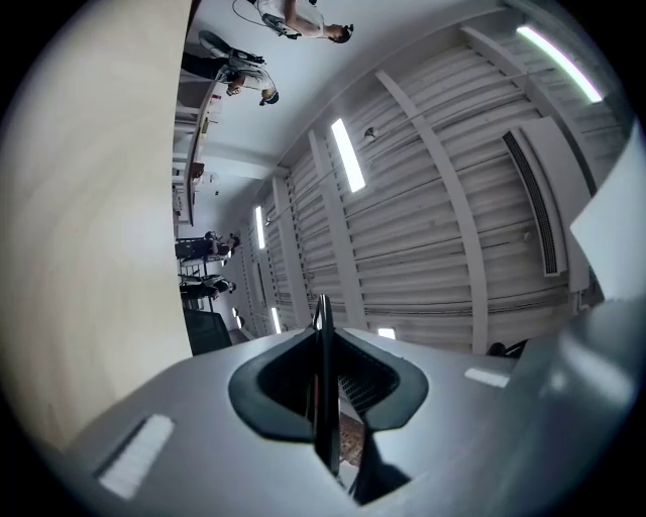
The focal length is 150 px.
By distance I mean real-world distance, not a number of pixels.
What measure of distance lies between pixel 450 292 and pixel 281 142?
4174mm

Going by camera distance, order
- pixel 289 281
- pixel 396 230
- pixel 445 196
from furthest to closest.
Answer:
pixel 289 281, pixel 396 230, pixel 445 196

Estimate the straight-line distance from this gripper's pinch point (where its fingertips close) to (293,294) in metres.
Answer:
3.556

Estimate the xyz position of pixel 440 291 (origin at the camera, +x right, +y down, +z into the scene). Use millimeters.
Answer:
(1534, 459, 1623)

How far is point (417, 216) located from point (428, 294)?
104.6 cm

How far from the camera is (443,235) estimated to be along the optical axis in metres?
1.564

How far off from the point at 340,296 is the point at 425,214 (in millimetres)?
2035

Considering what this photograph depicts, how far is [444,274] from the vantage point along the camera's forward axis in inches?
62.37

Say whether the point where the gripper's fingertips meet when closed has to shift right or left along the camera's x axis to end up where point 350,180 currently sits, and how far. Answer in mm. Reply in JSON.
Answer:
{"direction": "right", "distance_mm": 367}

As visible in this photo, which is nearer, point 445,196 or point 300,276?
point 445,196

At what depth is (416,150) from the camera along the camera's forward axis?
1642 mm

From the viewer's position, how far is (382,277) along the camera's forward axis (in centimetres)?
224.2

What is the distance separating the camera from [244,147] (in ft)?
9.141

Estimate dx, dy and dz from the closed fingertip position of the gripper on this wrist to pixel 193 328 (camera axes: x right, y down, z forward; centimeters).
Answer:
(-97.6, 50.5, 77.9)

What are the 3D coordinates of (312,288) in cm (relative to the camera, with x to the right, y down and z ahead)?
(-19.3, 76.8, 350.3)

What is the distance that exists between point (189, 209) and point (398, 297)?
3141 millimetres

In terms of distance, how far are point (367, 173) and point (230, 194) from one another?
13.623 ft

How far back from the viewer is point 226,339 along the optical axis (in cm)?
100.7

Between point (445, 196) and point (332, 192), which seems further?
point (332, 192)

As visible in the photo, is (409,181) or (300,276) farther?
(300,276)

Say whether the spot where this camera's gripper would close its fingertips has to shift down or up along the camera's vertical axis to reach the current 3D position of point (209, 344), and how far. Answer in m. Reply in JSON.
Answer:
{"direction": "down", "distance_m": 0.600}

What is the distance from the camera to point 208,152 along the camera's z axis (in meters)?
2.381

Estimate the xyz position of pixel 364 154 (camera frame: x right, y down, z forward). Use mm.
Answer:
(743, -1691, 2227)

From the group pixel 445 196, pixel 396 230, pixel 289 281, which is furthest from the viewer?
pixel 289 281

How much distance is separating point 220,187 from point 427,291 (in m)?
5.354

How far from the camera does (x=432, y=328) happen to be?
1689 millimetres

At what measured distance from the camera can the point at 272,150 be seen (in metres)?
3.106
